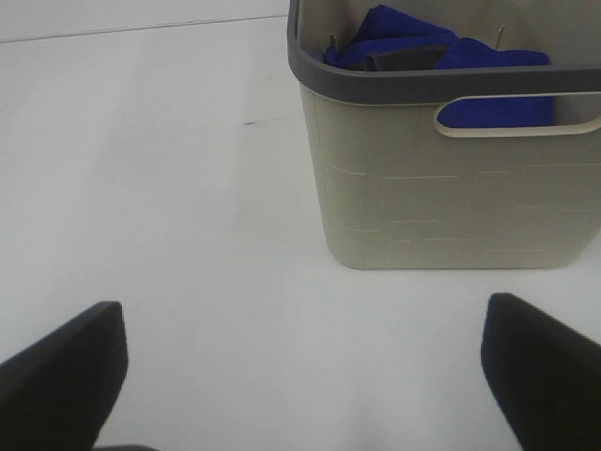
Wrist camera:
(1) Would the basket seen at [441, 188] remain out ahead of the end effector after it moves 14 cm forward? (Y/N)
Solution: Y
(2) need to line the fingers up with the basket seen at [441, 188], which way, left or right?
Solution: I'm going with right.
